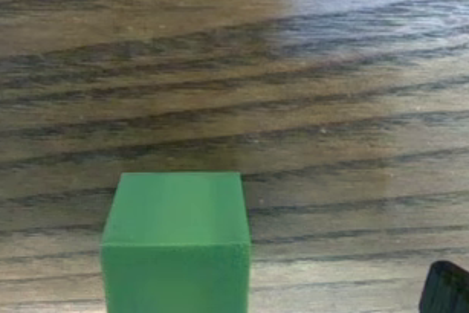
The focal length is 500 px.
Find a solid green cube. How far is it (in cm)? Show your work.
Location: (177, 234)
Edge pixels: (101, 264), (248, 264)
Size in the image = 248 - 101 = 147 px
Physical size ≈ 2.5 cm
Distance = focal length · physical size / size in the image = 500 · 2.5 / 147 = 8.5 cm
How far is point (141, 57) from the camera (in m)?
0.098
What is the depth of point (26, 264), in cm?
11.7
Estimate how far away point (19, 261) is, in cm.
11.6
